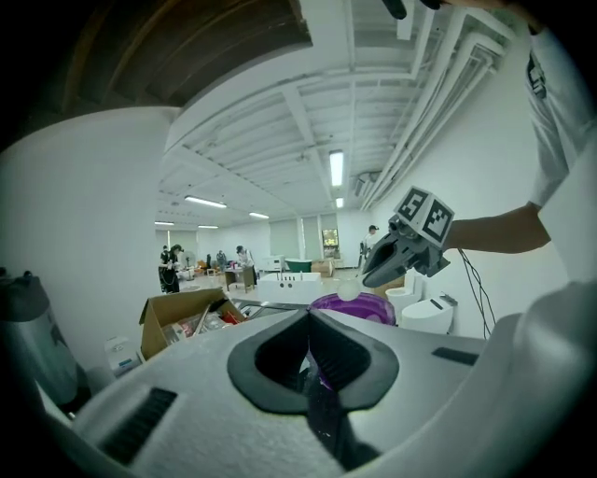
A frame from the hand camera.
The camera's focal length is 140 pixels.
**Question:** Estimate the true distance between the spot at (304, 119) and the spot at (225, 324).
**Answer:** 1.92 m.

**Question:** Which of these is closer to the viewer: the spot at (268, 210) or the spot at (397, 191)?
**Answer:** The spot at (397, 191).

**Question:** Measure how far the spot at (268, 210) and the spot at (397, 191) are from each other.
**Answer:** 3.93 m.

